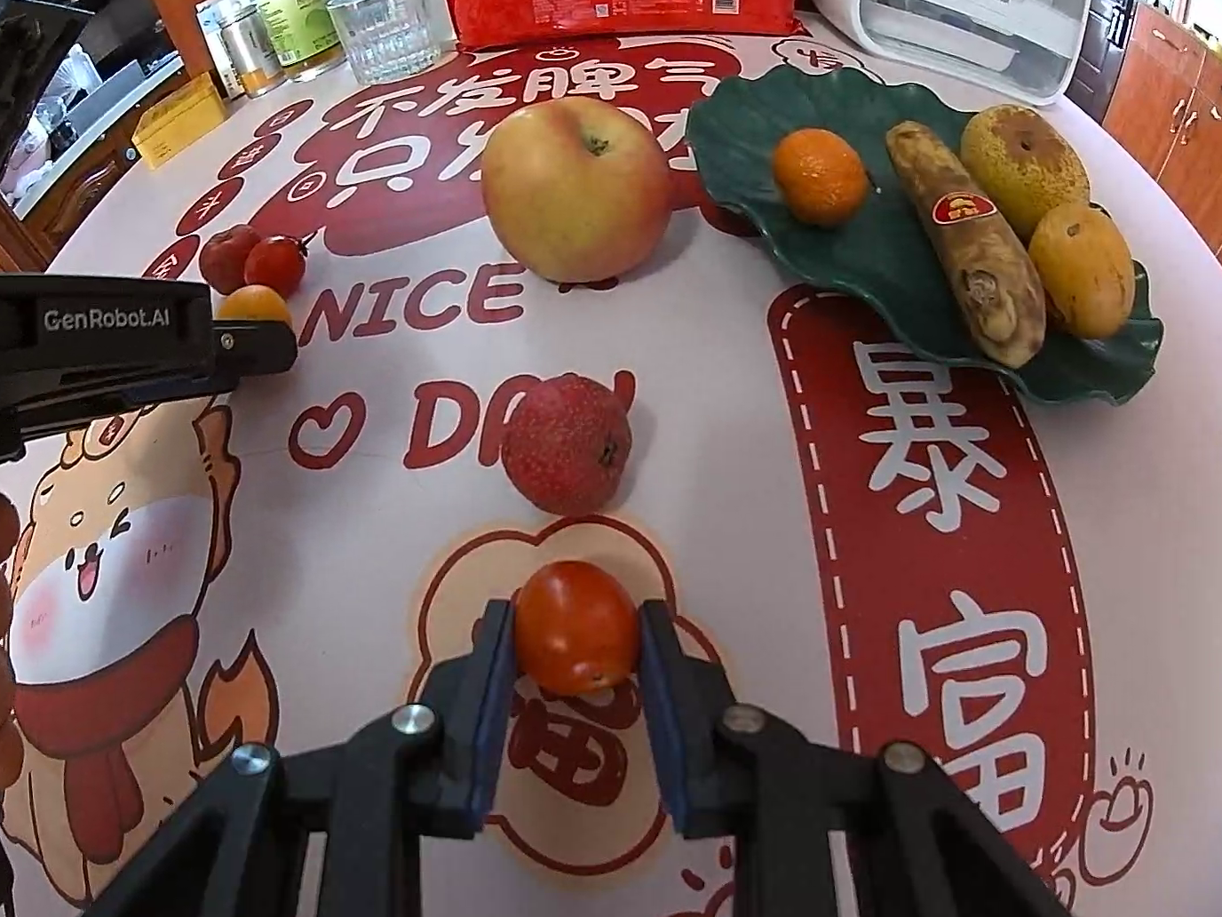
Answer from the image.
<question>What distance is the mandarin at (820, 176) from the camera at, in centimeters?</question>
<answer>15.8 cm</answer>
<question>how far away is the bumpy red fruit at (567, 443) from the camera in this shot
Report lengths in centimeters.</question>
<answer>12.4 cm</answer>
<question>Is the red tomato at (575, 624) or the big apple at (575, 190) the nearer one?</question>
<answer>The red tomato</answer>
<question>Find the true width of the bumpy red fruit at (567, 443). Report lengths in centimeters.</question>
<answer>3.2 cm</answer>
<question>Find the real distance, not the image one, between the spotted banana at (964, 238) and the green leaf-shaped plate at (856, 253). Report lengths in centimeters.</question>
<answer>4.4 cm</answer>
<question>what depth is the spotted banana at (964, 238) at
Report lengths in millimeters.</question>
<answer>134 mm</answer>
